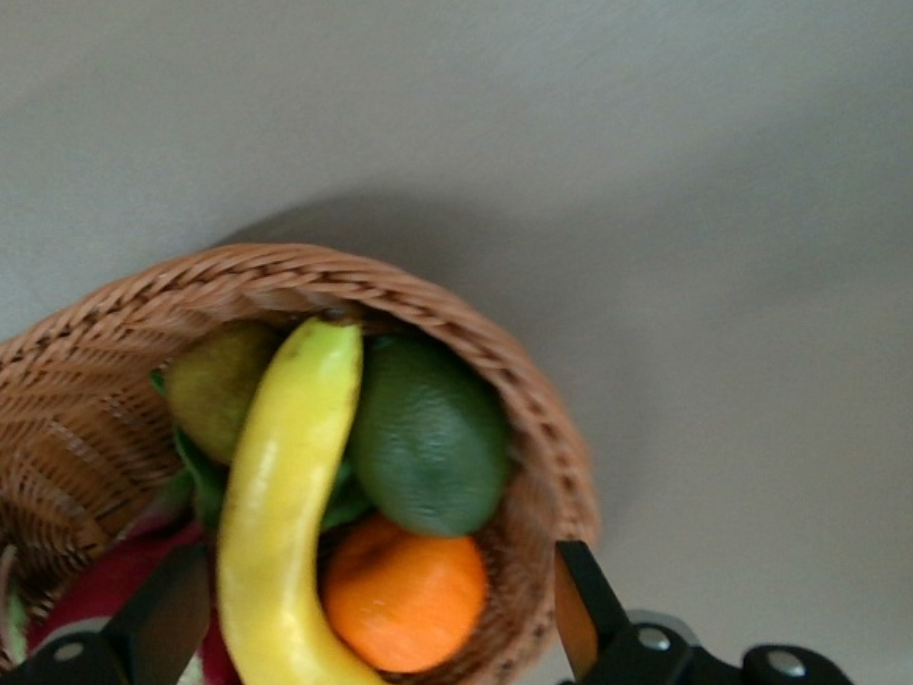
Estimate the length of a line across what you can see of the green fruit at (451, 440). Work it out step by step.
True span ≈ 6.0 cm
Endpoints: (355, 421), (507, 451)
Apparent span = √((507 − 355)² + (451 − 421)²) = 155 px
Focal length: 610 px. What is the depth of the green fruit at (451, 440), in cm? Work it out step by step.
Depth = focal length × true span ÷ apparent span = 610 × 6.0 ÷ 155 = 23.6 cm
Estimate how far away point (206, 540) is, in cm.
25.6
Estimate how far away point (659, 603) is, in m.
0.333
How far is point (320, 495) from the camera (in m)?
0.226
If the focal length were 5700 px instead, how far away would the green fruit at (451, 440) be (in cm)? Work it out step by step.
Depth = focal length × true span ÷ apparent span = 5700 × 6.0 ÷ 155 = 220.6 cm
